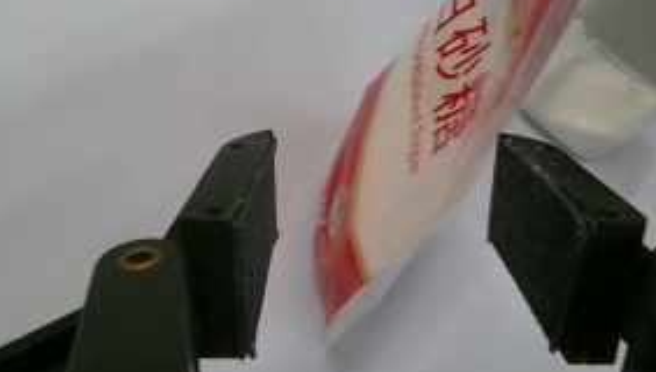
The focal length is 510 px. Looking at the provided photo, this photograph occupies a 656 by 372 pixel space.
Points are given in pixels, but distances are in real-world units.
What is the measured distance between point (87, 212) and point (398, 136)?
0.431 feet

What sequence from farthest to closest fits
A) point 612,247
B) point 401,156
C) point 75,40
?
point 75,40 > point 401,156 > point 612,247

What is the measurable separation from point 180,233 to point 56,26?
0.733 feet

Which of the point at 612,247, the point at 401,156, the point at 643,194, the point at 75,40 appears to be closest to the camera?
the point at 612,247

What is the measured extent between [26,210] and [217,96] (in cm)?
10.0

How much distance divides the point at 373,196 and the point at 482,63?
0.05 m

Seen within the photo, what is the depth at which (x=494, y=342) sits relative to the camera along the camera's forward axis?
226 mm

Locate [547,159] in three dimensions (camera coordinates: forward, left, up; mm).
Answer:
(92, -41, 5)

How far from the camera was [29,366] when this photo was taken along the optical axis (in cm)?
6.8

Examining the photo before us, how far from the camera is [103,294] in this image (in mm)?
66

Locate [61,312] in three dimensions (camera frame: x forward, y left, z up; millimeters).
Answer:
(186, 97, -46)

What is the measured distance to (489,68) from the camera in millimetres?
136

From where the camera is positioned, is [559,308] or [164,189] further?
[164,189]

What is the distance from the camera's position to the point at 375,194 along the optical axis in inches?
6.56

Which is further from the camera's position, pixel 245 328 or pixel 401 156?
pixel 401 156

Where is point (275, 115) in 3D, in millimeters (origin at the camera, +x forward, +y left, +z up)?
(258, 27, 37)

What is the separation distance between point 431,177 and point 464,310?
0.11 meters

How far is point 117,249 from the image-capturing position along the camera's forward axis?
0.07m

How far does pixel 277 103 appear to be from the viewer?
0.26 meters

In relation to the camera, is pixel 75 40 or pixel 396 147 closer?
pixel 396 147

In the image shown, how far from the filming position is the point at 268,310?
207 millimetres

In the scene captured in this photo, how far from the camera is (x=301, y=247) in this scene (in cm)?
22.5

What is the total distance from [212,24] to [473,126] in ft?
0.65
